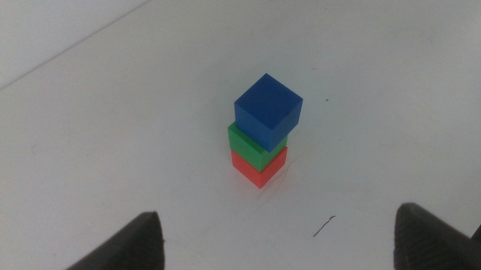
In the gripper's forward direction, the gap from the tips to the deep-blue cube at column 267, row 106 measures 26.8 centimetres.
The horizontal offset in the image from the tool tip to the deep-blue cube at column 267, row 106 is 0.5 centimetres left.
